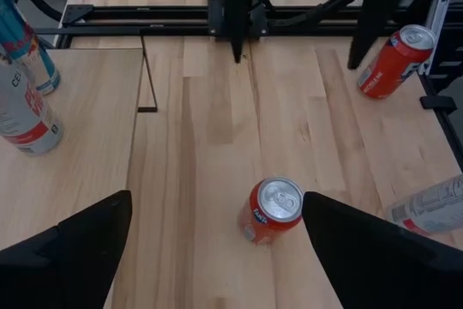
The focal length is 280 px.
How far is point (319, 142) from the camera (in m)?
0.490
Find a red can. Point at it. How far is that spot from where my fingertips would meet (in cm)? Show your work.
Where the fingertips would meet: at (220, 205), depth ≈ 11.0 cm
Red can: at (407, 50), depth ≈ 43.1 cm
Forward = object depth - fingertip depth = 43.1 - 11.0 = 32.1 cm
Right of the fingertips ≈ 32.4 cm
Down from the fingertips ≈ -18.7 cm
Distance = sqrt(forward^2 + right^2 + down^2) = sqrt(32.1^2 + 32.4^2 + (-18.7)^2) = 49.3 cm
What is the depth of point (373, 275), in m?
0.071
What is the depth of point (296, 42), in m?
0.600
